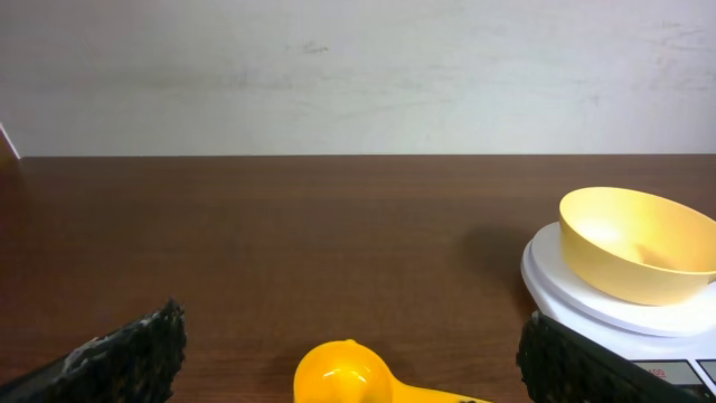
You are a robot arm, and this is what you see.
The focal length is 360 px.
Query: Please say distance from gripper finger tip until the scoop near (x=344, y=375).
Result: About 17.5 centimetres from the scoop near (x=344, y=375).
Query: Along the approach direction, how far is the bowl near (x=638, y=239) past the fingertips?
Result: Around 21.4 centimetres forward.
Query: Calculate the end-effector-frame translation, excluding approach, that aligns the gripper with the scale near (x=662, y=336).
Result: 22.7 centimetres to the right and 13.5 centimetres down in the tool frame.
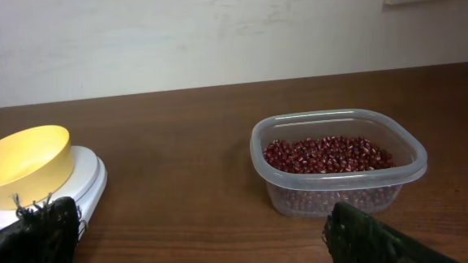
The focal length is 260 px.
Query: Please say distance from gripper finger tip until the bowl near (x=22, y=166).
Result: About 35.9 centimetres from the bowl near (x=22, y=166).
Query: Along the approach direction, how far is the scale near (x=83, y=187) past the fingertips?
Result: Around 18.1 centimetres forward.
